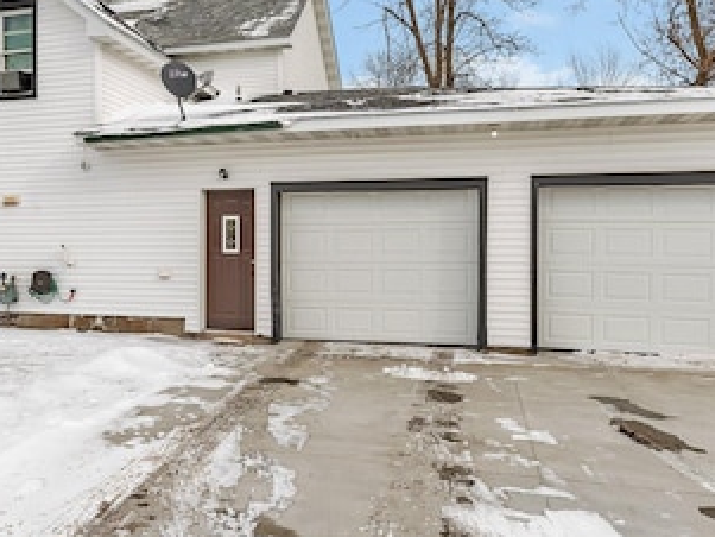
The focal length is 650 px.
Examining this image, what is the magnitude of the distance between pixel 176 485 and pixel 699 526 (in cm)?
278

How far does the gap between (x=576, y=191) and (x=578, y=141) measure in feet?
2.01

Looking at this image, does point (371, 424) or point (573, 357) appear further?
point (573, 357)

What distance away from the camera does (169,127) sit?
8150 millimetres

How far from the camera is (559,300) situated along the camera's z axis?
863 cm

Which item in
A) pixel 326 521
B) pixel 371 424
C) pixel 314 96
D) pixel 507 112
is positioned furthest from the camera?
pixel 314 96

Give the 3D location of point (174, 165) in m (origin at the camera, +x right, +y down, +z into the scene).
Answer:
(-2.60, -1.46, 8.71)

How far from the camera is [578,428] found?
18.1 ft

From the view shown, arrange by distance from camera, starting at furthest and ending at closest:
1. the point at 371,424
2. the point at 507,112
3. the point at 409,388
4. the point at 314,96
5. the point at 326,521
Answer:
the point at 314,96, the point at 507,112, the point at 409,388, the point at 371,424, the point at 326,521

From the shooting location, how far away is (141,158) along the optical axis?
873 cm

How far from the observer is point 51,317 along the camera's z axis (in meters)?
9.02

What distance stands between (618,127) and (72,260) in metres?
7.41

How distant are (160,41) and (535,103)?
25.5 feet

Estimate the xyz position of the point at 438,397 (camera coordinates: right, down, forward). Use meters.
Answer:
(0.65, 1.13, 6.21)

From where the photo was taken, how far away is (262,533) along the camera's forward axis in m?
3.34

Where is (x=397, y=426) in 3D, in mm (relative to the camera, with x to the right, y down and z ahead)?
(252, 1190, 5300)

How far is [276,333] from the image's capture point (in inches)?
343

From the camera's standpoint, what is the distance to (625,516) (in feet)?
12.8

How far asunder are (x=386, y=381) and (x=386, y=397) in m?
0.65

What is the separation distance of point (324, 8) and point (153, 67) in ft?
22.2

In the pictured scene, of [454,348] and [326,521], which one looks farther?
[454,348]

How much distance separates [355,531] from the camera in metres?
3.46

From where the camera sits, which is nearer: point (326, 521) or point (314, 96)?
point (326, 521)
